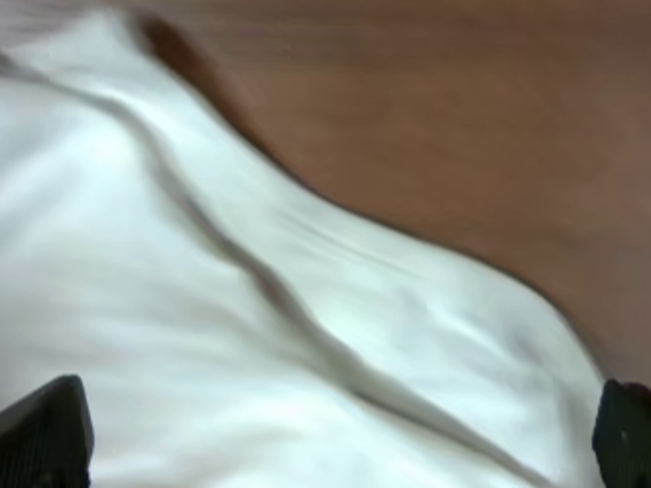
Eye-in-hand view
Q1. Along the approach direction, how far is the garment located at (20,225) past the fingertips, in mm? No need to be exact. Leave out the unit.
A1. 106

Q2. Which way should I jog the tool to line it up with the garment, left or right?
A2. left

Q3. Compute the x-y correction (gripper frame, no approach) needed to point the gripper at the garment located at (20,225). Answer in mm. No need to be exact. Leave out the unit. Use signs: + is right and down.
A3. (-109, 28)

